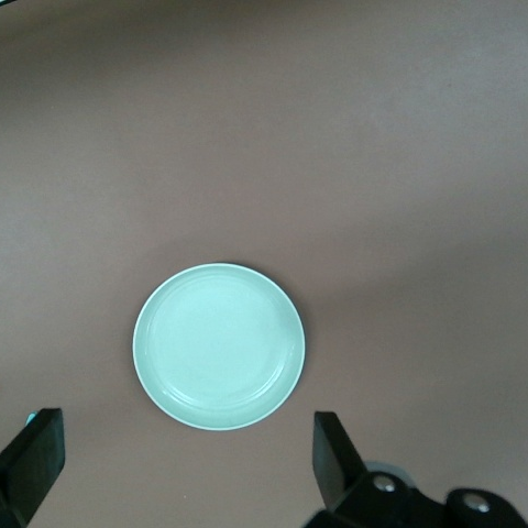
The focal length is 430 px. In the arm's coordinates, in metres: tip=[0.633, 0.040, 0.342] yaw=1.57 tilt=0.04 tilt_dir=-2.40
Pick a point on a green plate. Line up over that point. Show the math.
Green plate: at (219, 343)
Going straight down, the gripper lands at: (216, 291)
Error right in the picture ≈ 0.002 m
Error up in the picture ≈ -0.064 m
Picture right, in the arm's axes = (cos(yaw), sin(yaw)) = (cos(1.57), sin(1.57)) = (0.001, 1.000)
Picture up, in the arm's axes = (-sin(yaw), cos(yaw)) = (-1.000, 0.001)
Move = error right × picture right + error up × picture up = 0.002 × (0.001, 1.000) + (-0.064) × (-1.000, 0.001) = (0.064, 0.002) m
Target = tip + move = (0.633, 0.040) + (0.064, 0.002) = (0.697, 0.042) m
Length of the move = √(0.064² + 0.002²) = 0.064 m
Lined up to begin with (within 0.02 m)? 0.064 ≥ 0.02, so no
